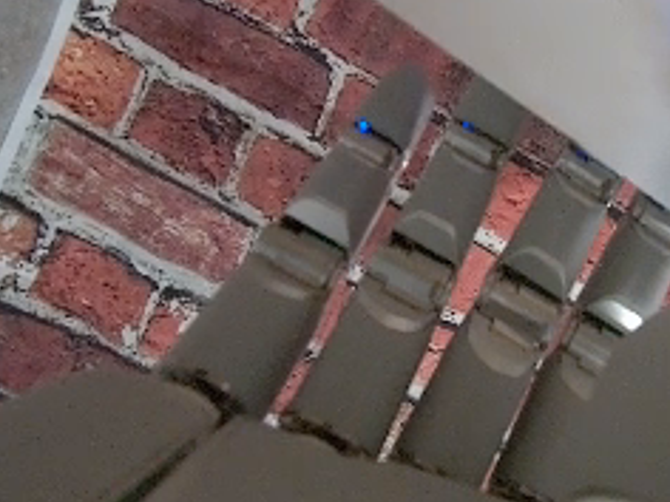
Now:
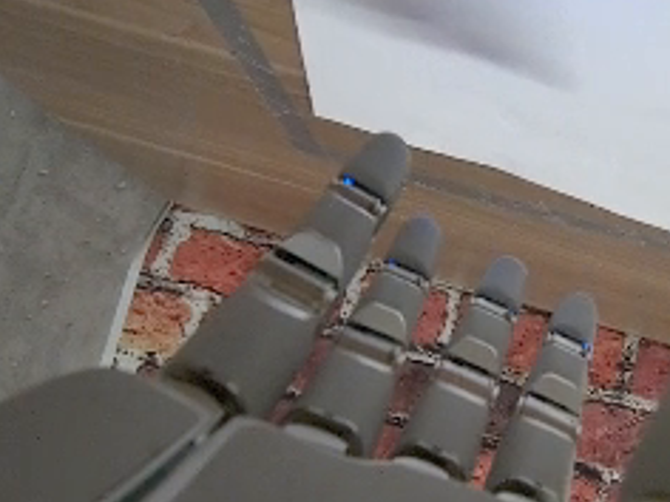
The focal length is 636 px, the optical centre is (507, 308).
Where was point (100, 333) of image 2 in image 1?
out of view
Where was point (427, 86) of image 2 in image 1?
out of view
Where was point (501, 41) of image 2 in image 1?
out of view
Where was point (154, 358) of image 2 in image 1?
out of view
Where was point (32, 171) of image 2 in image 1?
out of view
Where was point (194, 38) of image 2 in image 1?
out of view
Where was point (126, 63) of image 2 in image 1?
out of view
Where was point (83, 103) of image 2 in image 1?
out of view
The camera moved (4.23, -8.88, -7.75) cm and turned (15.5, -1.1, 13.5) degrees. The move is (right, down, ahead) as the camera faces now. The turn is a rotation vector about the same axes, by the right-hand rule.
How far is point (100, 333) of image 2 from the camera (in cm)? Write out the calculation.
Match in image 1: out of view, so can't triangulate
Estimated depth: about 60.6 cm
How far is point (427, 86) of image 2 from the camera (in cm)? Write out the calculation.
Match in image 1: out of view, so can't triangulate
Estimated depth: about 27.2 cm
